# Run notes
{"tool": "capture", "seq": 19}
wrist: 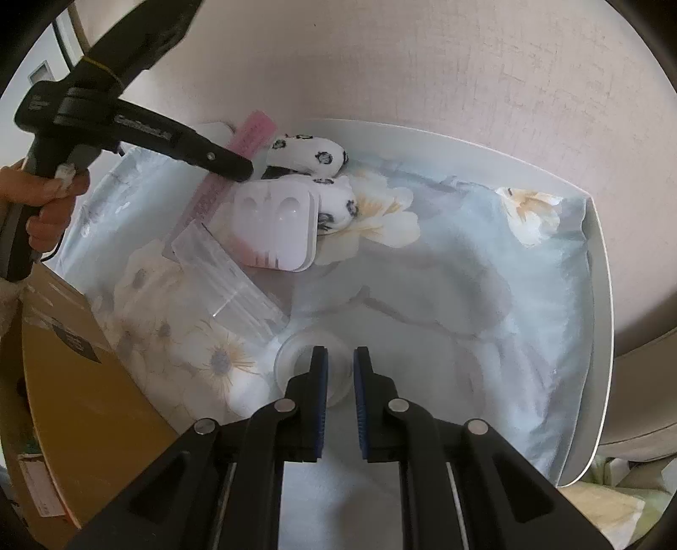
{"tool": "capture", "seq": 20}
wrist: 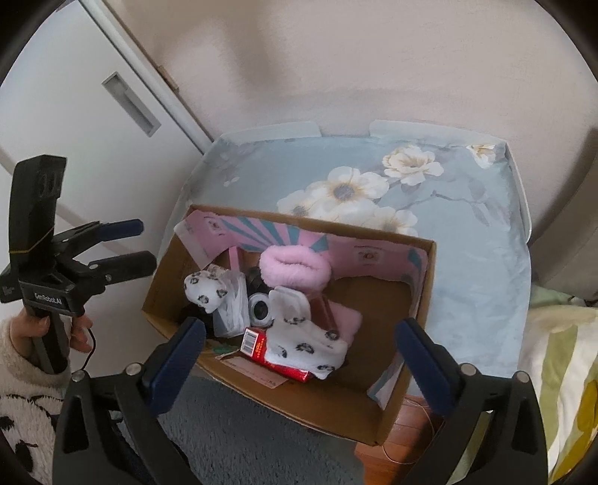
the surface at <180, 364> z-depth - 7.5 cm
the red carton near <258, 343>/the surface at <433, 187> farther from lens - the surface at <433, 187>
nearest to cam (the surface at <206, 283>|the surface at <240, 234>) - the surface at <206, 283>
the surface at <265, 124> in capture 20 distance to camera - 43.0 cm
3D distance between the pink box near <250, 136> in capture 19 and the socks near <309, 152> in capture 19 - 4.8 cm
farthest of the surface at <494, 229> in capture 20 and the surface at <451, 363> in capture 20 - the surface at <494, 229> in capture 20
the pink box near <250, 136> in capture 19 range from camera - 14.9 cm
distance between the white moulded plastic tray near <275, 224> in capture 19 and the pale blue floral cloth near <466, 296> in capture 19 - 11.9 cm
